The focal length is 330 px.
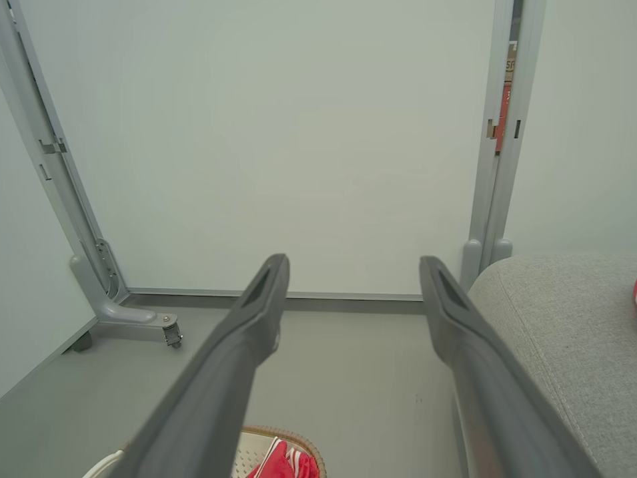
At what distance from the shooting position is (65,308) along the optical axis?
0.776 meters

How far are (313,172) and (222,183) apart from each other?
221 millimetres

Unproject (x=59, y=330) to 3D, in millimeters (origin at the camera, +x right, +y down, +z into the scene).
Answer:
(-583, 205, 759)

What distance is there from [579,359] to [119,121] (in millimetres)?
921

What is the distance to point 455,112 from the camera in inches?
24.52

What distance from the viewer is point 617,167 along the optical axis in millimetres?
600

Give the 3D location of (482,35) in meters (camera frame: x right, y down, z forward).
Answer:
(0.296, -0.368, 0.559)

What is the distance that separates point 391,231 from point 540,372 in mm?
481

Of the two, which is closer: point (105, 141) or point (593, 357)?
point (593, 357)

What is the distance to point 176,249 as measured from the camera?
89.0 centimetres

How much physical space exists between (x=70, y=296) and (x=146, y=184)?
12.25 inches

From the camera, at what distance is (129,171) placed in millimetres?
812

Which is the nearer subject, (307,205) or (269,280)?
(269,280)

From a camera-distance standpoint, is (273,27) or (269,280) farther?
(273,27)

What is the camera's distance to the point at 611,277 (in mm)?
361

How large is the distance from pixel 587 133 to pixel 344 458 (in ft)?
2.479

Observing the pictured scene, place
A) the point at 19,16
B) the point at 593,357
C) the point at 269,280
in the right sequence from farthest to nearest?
the point at 19,16
the point at 593,357
the point at 269,280

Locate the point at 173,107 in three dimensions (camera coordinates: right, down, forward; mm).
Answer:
(-311, -284, 722)

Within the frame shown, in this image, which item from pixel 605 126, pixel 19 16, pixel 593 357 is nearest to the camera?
pixel 593 357

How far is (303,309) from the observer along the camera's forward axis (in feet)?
3.058

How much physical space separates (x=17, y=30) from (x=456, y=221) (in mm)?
1033

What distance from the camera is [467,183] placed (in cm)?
67.6

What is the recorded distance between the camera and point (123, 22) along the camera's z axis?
662 mm
